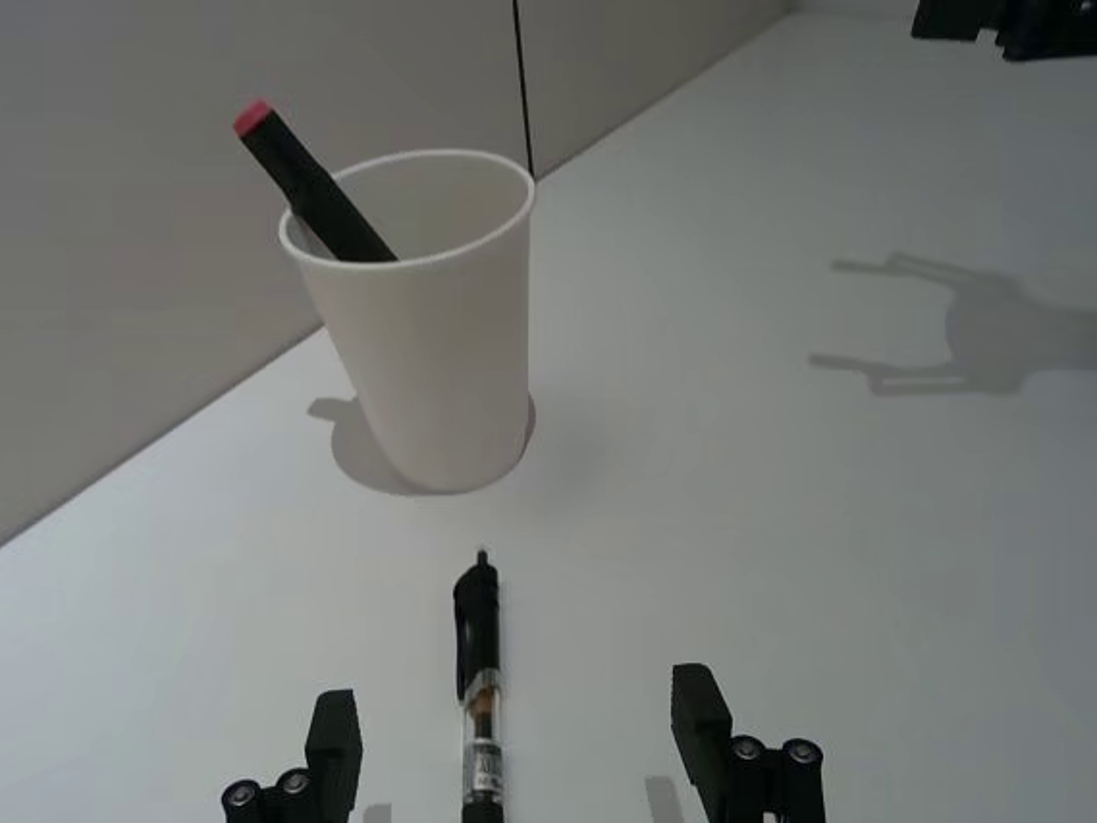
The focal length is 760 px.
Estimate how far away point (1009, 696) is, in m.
0.234
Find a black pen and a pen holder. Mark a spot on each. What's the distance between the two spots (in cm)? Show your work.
Black pen: pixel (475, 696), depth: about 24.4 cm
Pen holder: pixel (423, 320), depth: about 25.2 cm
Difference across the image: about 12.3 cm
Depth difference = 25.2 - 24.4 = 0.8 cm
Total distance = sqrt(difference across the image^2 + depth difference^2) = sqrt(12.3^2 + 0.8^2) = 12.3 cm
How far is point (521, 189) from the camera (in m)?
0.274
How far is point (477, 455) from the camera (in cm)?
30.9
